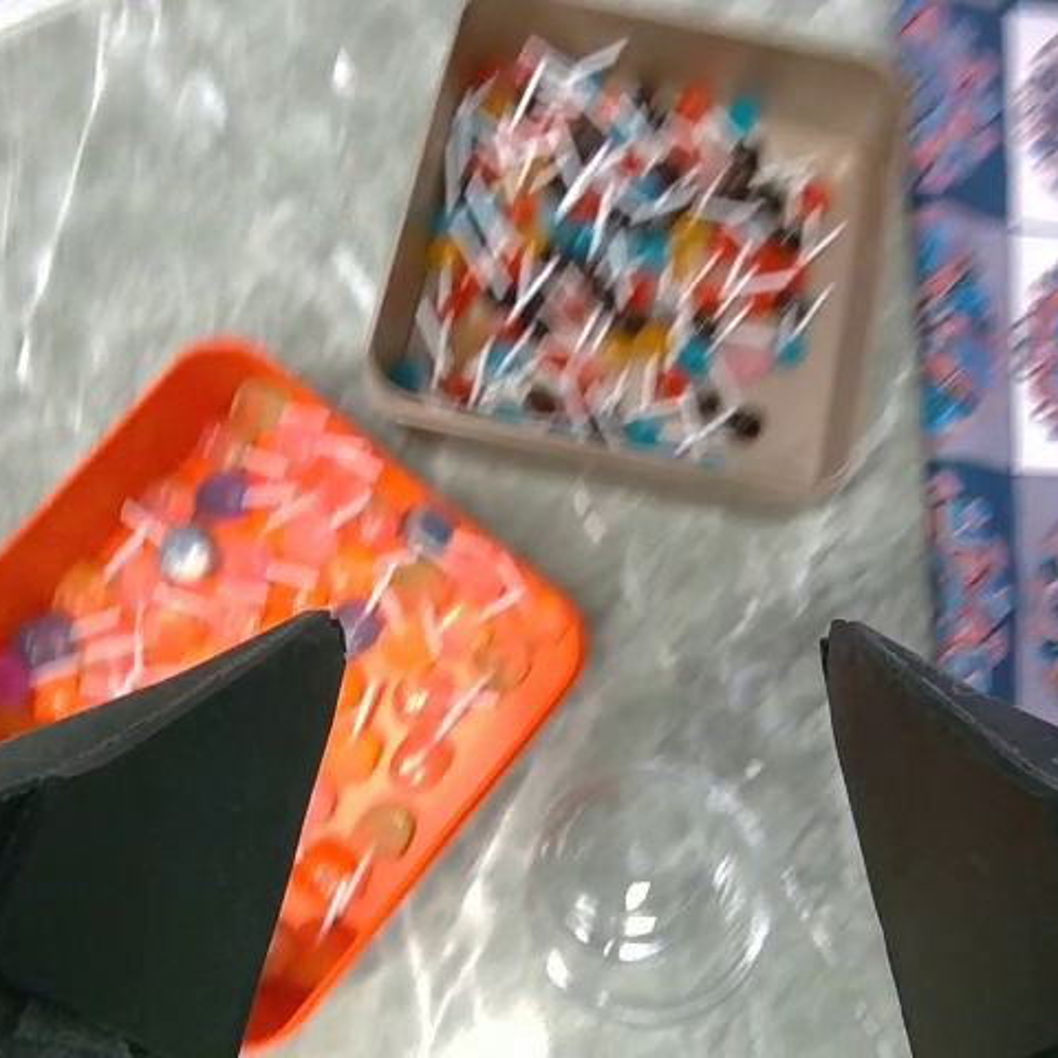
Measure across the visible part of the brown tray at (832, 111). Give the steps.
Actual span ≈ 19.4 cm
Edge pixels: (412, 192), (874, 301)
Span in pixels = √((874 − 412)² + (301 − 192)²) = 475 px
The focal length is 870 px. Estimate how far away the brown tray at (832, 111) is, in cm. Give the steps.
Depth = focal length × actual span / span in pixels = 870 × 19.4 / 475 = 35.5 cm
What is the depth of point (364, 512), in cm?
35.1
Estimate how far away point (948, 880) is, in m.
0.097
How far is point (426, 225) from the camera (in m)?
0.352
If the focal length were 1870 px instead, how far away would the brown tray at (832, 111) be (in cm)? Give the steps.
Depth = focal length × actual span / span in pixels = 1870 × 19.4 / 475 = 76.4 cm
